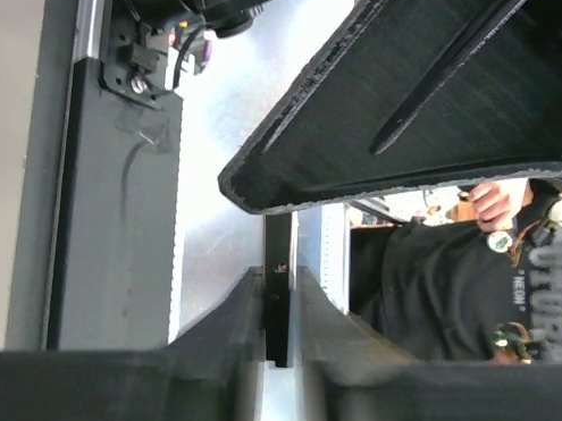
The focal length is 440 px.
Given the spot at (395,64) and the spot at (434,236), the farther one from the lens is the spot at (434,236).
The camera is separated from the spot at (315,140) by 4.1 in.
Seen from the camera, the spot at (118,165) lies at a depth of 15.2 in.
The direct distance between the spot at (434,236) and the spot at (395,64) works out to 39.3 in.
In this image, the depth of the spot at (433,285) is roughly 38.8 in.
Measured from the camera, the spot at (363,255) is 42.1 in away.
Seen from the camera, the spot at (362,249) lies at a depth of 42.5 in.
